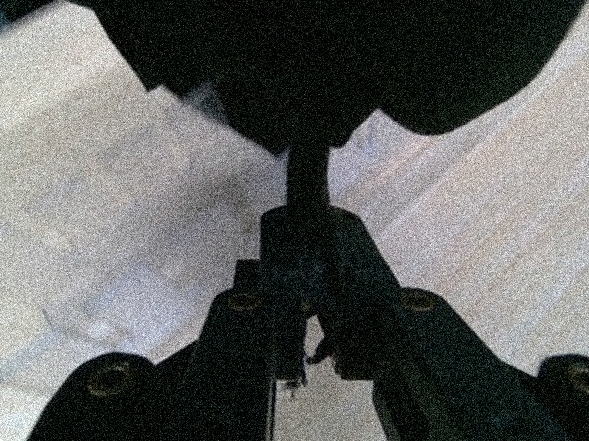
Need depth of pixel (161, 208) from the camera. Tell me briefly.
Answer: Pixel (161, 208) is at a depth of 9.0 inches.
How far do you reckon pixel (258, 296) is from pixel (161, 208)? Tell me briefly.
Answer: distance from pixel (258, 296) to pixel (161, 208) is roughly 6.8 inches
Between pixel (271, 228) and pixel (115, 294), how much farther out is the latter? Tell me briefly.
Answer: Behind pixel (271, 228), at a greater camera distance, sits pixel (115, 294), by 5.0 inches.
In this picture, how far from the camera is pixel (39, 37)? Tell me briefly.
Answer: The estimated depth of pixel (39, 37) from the camera is 14.4 inches.
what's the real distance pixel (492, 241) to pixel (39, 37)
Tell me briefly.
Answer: From pixel (492, 241) to pixel (39, 37) it is 16.6 inches.
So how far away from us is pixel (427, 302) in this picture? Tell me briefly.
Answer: From the lens, pixel (427, 302) is about 3.0 inches away.
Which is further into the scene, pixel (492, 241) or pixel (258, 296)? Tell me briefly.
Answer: Of pixel (492, 241) and pixel (258, 296), the more remote from the camera is pixel (492, 241).
